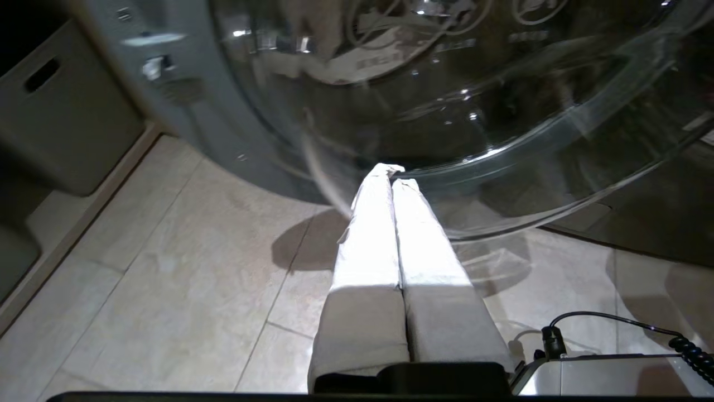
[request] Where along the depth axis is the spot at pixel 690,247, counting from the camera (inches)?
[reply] 29.4 inches.
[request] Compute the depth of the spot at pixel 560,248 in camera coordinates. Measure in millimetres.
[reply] That's 830 millimetres.
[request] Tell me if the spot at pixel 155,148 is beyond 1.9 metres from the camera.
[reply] No.
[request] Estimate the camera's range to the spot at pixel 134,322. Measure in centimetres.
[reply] I'd estimate 76.8 centimetres.
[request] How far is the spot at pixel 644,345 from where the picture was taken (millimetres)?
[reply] 721 millimetres or so.
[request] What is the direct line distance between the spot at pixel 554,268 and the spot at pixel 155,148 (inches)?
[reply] 41.6 inches or so.
